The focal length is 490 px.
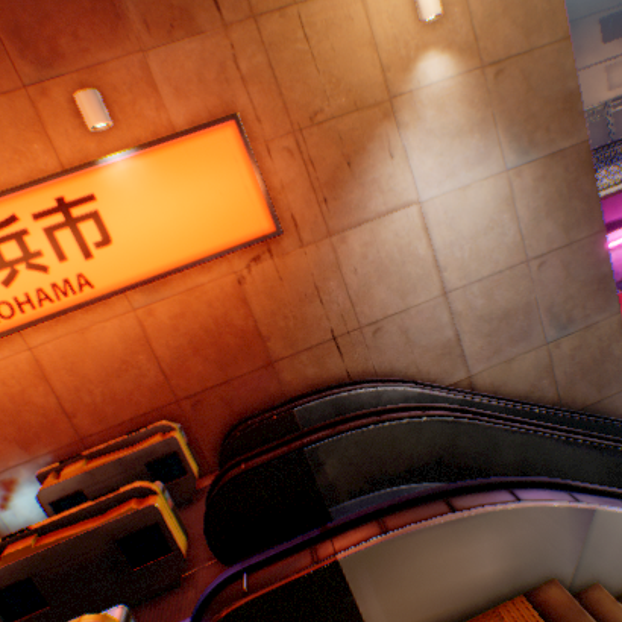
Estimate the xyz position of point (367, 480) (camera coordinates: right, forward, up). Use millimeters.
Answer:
(663, 5385, -1948)

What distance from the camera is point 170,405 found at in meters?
7.42

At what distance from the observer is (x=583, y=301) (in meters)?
8.16

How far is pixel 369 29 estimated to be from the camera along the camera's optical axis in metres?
7.03

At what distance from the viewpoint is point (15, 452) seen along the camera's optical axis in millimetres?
7202

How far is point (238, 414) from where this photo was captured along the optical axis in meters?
7.59

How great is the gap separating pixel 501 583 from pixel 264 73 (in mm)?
6642

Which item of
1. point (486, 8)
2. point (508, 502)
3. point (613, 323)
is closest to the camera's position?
point (508, 502)

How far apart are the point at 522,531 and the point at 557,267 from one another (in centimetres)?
571

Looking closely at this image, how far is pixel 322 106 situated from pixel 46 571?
6593 mm

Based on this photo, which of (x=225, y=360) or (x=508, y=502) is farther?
(x=225, y=360)

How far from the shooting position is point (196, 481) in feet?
22.8

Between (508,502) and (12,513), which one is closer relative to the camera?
(508,502)

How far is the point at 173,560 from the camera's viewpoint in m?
5.20

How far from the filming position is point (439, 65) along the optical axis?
7.23 meters

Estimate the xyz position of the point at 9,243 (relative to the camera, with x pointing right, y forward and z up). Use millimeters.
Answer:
(-3835, 6616, 831)

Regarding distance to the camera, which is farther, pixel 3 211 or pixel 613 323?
pixel 613 323

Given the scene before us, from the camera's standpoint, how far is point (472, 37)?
724 centimetres

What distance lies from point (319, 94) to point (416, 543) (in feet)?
19.7

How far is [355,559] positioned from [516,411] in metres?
5.40

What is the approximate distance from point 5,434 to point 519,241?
832 centimetres

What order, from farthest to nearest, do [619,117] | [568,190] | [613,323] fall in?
[619,117] > [613,323] > [568,190]

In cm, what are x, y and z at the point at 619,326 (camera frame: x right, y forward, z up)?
(556, 835, -30)
